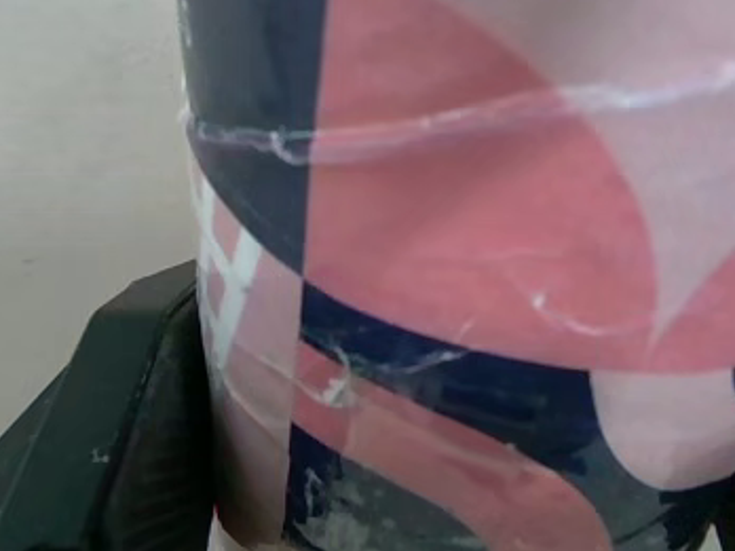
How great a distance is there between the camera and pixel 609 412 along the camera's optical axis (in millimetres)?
59

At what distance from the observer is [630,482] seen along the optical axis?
0.06m

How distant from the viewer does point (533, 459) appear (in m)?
0.06

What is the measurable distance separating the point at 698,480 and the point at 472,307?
2.6cm

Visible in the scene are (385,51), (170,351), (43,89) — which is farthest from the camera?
(43,89)

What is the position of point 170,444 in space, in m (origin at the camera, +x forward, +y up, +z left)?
(0.071, -0.014, 0.016)

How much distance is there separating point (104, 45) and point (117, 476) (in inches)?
3.26

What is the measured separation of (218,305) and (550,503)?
0.03 meters

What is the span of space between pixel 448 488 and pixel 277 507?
0.67 inches

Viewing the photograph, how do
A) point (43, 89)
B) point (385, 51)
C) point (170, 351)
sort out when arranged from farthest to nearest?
point (43, 89), point (170, 351), point (385, 51)

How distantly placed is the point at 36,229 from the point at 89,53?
2.9 cm

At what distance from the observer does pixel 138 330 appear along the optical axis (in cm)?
7.3

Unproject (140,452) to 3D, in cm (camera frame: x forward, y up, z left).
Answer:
(6.6, -1.4, 1.7)

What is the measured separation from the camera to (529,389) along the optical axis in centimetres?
5.8

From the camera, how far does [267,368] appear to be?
0.06 meters

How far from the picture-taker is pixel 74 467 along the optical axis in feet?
0.21

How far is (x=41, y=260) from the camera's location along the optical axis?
11.5cm

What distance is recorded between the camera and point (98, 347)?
0.07 metres

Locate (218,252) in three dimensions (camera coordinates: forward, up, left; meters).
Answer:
(0.063, 0.002, 0.011)

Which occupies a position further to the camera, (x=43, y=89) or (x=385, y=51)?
(x=43, y=89)

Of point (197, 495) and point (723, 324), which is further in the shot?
point (197, 495)
